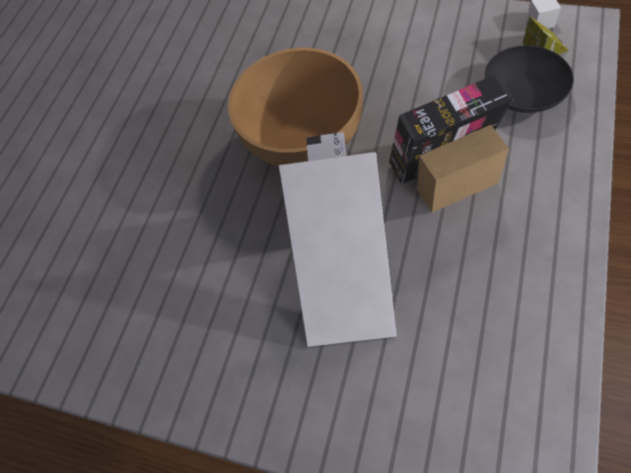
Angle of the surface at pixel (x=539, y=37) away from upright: 1 degree
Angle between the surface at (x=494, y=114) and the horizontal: 78 degrees
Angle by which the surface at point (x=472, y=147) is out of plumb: 90 degrees
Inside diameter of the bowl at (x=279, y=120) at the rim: 16 centimeters
